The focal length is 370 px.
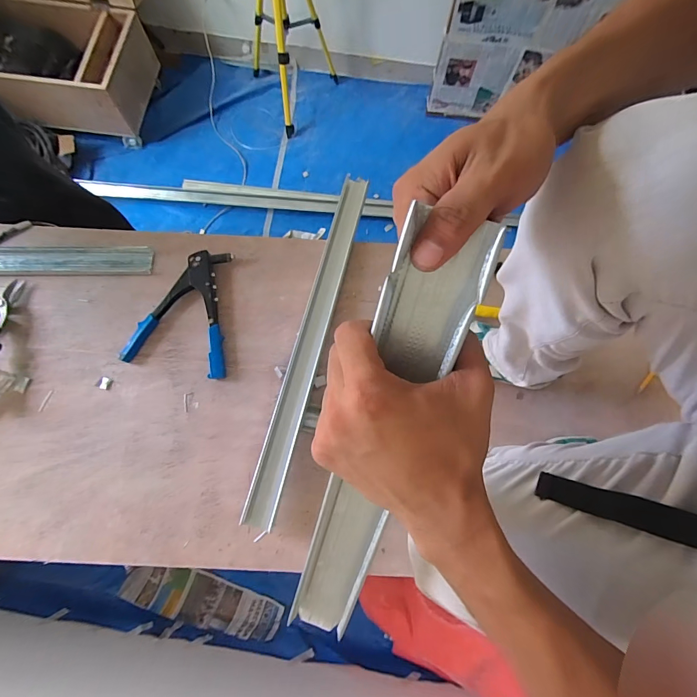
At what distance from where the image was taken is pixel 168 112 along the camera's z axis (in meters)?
1.673

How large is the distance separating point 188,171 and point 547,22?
1475mm

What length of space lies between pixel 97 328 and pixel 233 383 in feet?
0.906

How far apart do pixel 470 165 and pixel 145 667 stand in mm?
1298

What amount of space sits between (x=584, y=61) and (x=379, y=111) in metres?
1.785

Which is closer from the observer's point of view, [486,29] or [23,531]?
[23,531]

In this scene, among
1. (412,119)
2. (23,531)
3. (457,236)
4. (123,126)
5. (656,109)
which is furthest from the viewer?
(412,119)

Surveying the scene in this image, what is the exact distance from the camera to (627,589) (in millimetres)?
257

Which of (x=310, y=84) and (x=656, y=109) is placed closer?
(x=656, y=109)

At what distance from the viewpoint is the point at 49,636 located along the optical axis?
0.986 m

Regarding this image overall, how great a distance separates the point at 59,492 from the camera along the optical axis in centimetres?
62.5

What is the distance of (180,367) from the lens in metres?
0.683

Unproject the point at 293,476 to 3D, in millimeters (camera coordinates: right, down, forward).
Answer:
(-92, 216, 631)

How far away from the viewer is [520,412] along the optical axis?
2.239 feet

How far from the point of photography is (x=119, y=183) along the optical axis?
5.095 feet

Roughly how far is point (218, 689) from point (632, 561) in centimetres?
111.5

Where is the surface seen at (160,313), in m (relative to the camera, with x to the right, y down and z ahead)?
(-0.348, -0.066, 0.696)

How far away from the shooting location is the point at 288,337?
710 mm

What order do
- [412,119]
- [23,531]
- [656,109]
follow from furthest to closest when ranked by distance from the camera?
[412,119] → [23,531] → [656,109]

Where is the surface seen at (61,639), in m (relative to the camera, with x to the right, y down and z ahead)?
(-0.754, 0.764, 0.983)

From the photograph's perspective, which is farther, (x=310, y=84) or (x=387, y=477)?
(x=310, y=84)

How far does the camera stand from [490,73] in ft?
4.948

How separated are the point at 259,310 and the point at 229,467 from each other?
11.38 inches
